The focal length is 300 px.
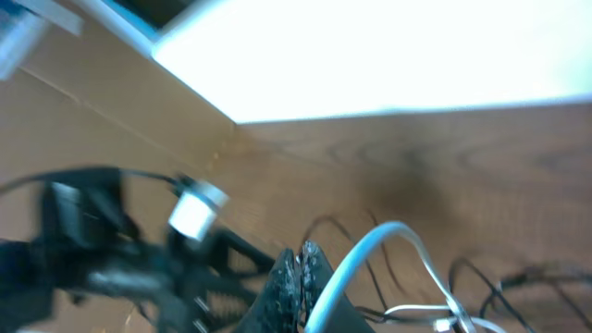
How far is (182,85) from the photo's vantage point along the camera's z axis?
1011mm

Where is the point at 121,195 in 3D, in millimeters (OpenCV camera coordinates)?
(-164, 29, 286)

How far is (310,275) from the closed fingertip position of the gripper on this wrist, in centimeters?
2.1

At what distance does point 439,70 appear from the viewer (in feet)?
1.652

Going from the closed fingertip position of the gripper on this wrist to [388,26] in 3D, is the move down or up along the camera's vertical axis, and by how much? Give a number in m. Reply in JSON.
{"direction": "up", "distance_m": 0.253}

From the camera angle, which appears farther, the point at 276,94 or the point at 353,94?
the point at 276,94

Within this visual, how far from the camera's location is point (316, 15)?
513 millimetres

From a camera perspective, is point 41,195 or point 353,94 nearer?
point 41,195

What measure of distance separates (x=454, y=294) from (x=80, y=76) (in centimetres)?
102.0

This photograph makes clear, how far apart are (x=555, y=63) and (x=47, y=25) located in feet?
3.639

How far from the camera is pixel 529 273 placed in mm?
368

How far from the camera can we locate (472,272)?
0.407 metres

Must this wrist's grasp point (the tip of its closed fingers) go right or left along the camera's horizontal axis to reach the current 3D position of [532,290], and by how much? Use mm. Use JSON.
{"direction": "right", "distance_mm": 289}

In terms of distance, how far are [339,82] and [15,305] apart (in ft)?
1.987

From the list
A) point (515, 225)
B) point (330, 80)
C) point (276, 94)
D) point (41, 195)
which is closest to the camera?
point (41, 195)

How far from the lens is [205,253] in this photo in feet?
0.992

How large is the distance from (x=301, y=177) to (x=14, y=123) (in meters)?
0.737

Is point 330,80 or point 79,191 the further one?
point 330,80

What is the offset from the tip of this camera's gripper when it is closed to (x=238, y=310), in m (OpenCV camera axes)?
(-0.047, 0.091, 0.164)

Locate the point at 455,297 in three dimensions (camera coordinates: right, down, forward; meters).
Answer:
(0.220, 0.179, 0.404)

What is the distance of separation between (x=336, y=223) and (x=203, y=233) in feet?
1.178

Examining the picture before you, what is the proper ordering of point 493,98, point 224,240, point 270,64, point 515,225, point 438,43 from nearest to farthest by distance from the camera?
point 224,240, point 515,225, point 438,43, point 493,98, point 270,64

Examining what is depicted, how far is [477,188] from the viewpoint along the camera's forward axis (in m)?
0.456

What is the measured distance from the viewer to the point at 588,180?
375mm

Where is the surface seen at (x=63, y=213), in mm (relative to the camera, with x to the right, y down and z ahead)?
(-202, 42, 262)

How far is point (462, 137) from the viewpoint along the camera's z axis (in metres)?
0.512

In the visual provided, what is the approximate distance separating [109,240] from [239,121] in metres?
0.843
